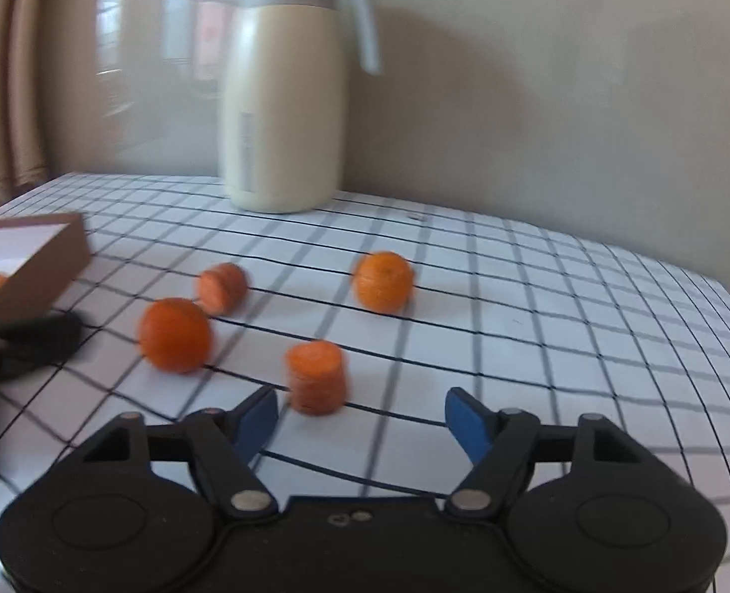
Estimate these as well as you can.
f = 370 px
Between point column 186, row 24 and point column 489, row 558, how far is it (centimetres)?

About 61.8 centimeters apart.

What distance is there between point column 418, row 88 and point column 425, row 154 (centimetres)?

8.3 centimeters

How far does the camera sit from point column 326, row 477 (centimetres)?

I'd estimate 14.6 centimeters.

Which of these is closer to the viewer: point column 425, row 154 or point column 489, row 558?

That's point column 489, row 558.

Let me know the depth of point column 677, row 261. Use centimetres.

40.9 centimeters from the camera.

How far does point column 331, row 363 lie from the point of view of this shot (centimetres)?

Maybe 14.8 centimeters.

